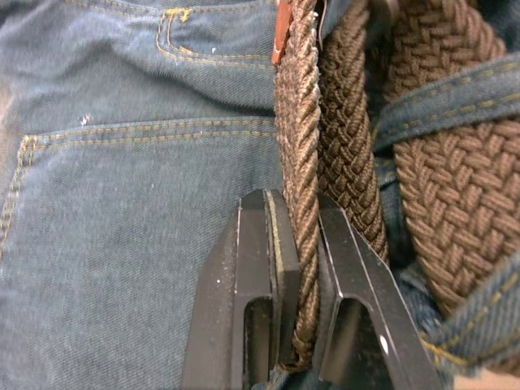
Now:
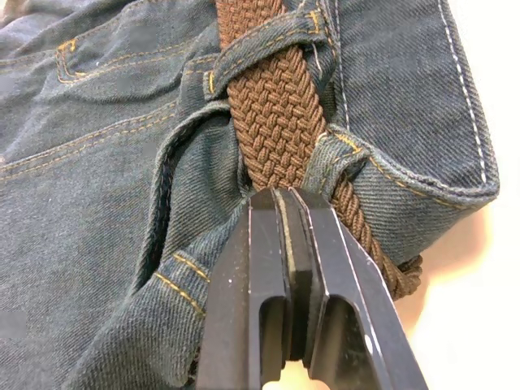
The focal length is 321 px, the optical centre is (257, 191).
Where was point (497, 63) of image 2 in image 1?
out of view
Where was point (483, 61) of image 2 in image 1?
out of view
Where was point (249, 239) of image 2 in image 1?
moved
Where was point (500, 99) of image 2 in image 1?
out of view
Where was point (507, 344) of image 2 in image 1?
out of view
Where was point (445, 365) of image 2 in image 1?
out of view
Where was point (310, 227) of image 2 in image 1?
moved
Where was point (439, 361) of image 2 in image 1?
out of view
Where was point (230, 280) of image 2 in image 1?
on the gripper
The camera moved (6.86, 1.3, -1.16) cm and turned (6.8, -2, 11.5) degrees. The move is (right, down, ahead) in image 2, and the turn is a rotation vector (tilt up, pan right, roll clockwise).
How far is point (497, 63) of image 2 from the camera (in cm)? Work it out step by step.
In image 1: out of view, so can't triangulate
Estimated depth ≈ 10.7 cm
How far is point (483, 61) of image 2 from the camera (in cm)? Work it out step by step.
In image 1: out of view, so can't triangulate
Estimated depth ≈ 10.9 cm
